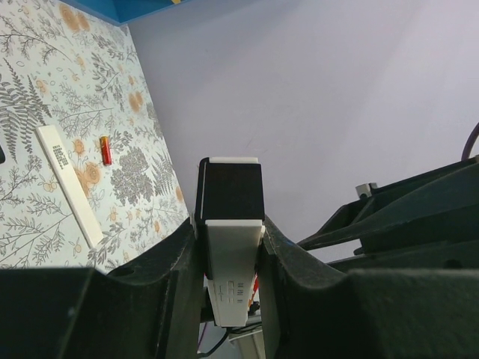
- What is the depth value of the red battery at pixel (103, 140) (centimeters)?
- 43.2 centimeters
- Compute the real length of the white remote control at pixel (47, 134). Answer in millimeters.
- 150 millimeters
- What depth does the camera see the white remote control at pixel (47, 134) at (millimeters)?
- 321 millimeters
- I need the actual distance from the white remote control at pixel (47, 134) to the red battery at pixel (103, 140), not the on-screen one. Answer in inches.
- 4.4 inches
